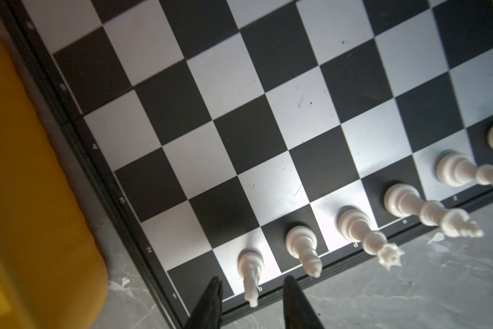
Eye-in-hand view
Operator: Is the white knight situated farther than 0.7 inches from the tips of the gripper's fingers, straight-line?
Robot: yes
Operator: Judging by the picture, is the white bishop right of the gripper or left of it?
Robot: right
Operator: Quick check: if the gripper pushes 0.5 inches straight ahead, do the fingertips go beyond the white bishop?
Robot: no
